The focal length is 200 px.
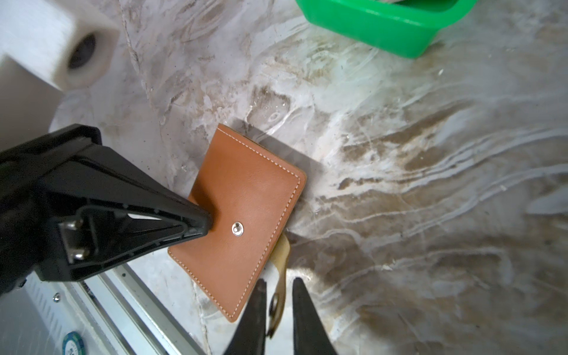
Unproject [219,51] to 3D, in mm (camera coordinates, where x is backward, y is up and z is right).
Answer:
(-166, 97, -51)

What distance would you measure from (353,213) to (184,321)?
16.1 centimetres

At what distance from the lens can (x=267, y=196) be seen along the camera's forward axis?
124 millimetres

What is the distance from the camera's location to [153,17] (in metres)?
0.201

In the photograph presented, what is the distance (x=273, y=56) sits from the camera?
0.146m

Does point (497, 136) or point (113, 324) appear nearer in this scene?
point (497, 136)

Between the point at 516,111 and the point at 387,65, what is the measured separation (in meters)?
0.063

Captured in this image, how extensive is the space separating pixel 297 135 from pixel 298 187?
1.47 inches

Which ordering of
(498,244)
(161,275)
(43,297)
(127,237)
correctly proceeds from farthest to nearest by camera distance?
(43,297) → (161,275) → (127,237) → (498,244)

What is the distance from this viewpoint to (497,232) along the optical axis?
9.5 centimetres

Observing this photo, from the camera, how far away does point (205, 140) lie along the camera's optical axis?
0.547 feet

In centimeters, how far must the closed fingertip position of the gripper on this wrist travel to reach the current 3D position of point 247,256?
3.8

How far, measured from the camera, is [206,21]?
0.569 ft

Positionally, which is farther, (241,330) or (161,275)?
(161,275)

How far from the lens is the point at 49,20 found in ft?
0.226

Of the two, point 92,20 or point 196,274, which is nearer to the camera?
point 92,20

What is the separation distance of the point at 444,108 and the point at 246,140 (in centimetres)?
11.3

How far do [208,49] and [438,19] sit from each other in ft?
0.531

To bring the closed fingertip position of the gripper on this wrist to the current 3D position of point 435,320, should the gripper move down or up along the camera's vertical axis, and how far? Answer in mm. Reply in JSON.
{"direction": "down", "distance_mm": 18}

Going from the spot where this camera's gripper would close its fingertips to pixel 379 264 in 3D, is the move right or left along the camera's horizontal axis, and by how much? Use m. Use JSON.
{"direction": "right", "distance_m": 0.056}

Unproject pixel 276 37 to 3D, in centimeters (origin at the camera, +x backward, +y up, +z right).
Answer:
(-14.6, 9.6, -0.3)

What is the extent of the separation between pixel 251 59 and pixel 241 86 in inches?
0.79

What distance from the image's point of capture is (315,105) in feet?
0.434

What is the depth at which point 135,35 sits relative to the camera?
8.30 inches

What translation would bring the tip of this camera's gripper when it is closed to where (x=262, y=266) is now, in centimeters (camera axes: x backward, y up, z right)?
(-2.8, -0.1, -1.1)

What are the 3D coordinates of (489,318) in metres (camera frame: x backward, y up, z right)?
(-0.094, -0.063, 0.099)

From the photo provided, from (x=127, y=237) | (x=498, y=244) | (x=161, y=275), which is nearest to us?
(x=498, y=244)
